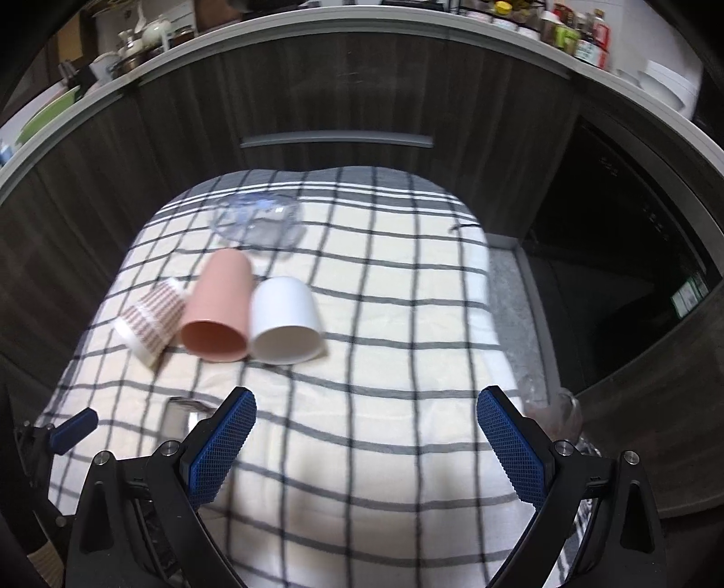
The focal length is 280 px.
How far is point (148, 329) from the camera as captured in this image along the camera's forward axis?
22.3 centimetres

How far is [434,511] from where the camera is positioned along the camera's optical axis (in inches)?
7.36

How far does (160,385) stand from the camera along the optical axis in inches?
9.45

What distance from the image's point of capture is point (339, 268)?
0.331 meters

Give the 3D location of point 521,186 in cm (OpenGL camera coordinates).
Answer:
(51.1, 41.2, -73.6)

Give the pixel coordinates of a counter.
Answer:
(316, 17)

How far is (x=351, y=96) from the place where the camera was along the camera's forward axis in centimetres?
57.9

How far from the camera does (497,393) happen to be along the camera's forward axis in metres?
0.097

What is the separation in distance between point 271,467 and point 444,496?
0.499 ft

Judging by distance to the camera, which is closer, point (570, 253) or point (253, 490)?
point (253, 490)

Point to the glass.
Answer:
[180, 415]

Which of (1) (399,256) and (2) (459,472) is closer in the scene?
(2) (459,472)

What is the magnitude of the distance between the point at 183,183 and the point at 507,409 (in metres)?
1.157

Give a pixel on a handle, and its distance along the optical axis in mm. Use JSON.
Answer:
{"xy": [337, 137], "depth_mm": 686}

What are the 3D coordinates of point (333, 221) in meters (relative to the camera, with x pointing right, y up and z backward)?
(-0.045, 0.127, -0.376)

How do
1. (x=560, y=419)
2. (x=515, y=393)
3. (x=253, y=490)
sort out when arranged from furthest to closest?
1. (x=560, y=419)
2. (x=515, y=393)
3. (x=253, y=490)

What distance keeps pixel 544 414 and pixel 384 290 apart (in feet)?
1.725

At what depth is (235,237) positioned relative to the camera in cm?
32.1

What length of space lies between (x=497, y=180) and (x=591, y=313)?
1.633 feet

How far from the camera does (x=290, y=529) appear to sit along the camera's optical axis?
17.6 centimetres
